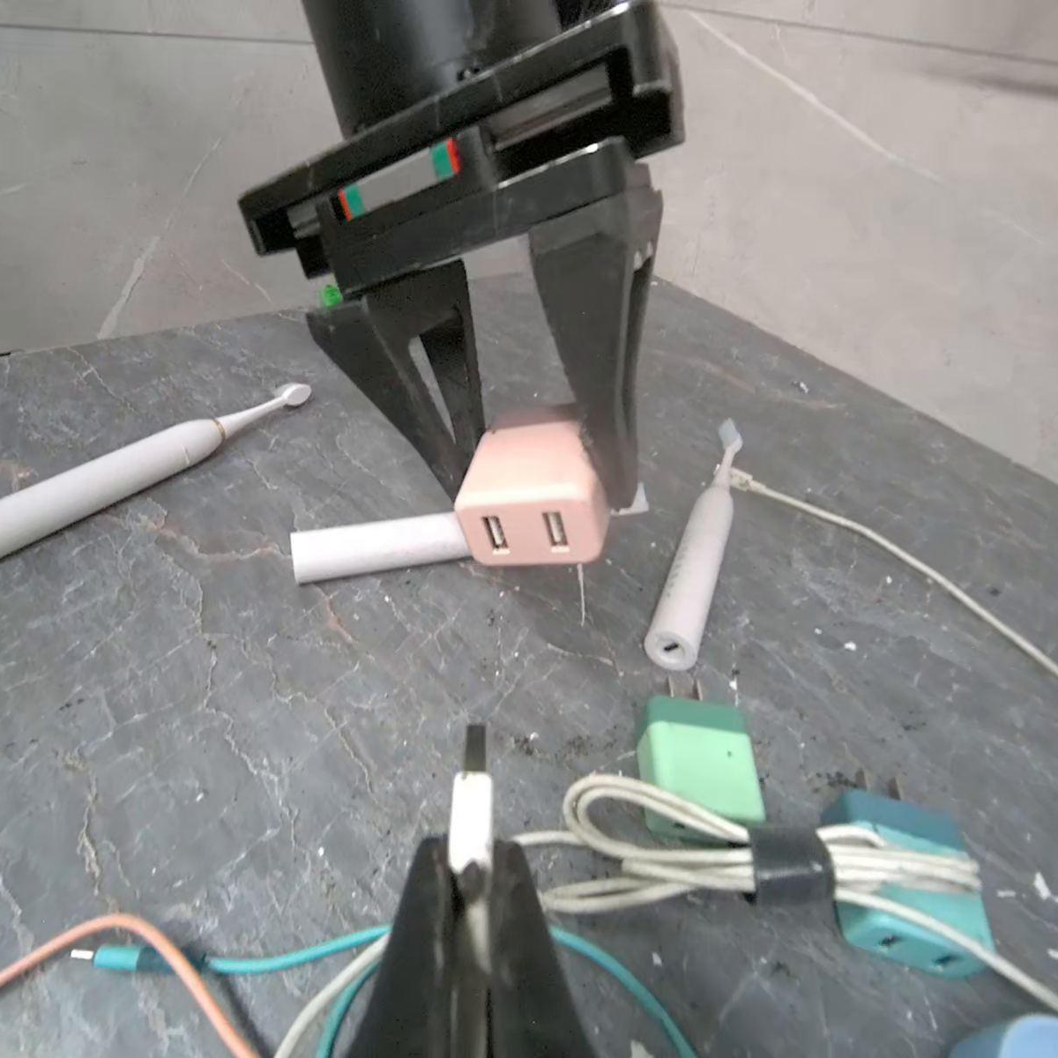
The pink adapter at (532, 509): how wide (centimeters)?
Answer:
3.9 centimeters
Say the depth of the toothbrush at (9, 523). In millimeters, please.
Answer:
296 millimeters
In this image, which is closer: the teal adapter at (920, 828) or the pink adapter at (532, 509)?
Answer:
The pink adapter
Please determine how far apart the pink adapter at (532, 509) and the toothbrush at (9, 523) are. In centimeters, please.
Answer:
28.3 centimeters
